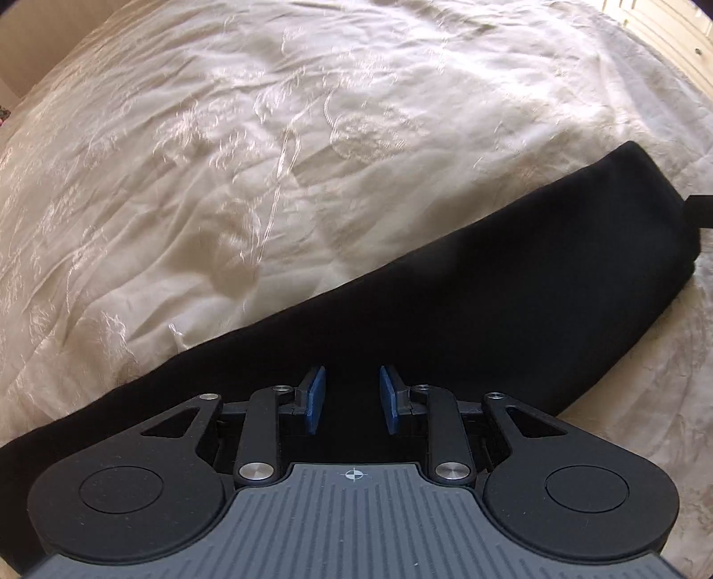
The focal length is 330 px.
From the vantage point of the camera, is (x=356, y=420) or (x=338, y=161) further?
(x=338, y=161)

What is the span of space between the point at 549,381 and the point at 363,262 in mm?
102

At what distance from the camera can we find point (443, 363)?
13.4 cm

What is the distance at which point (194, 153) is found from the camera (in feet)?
0.659

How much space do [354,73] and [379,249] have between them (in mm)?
152

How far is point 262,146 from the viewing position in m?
0.191

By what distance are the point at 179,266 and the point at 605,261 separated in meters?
0.234

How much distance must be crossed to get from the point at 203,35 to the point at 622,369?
513 millimetres

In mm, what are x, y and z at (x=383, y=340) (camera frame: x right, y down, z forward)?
(12, 18, 138)

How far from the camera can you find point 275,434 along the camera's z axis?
7.4 cm

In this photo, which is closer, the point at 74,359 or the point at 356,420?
the point at 356,420

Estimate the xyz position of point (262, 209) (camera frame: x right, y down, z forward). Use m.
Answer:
(-0.052, -0.049, 0.176)

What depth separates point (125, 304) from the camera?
17.3cm

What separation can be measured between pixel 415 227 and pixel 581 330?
0.095m

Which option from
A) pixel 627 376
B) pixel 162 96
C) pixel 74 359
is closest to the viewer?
pixel 627 376

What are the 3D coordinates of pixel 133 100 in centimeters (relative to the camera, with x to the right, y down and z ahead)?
(-24.4, -21.6, 25.3)

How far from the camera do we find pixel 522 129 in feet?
0.555

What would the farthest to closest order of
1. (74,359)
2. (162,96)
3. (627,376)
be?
1. (162,96)
2. (74,359)
3. (627,376)

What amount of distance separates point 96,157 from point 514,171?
357 millimetres

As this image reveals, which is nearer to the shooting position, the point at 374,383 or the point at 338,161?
the point at 374,383

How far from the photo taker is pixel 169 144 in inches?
8.30

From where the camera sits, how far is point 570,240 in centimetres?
13.8

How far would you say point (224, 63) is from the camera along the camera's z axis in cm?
24.2
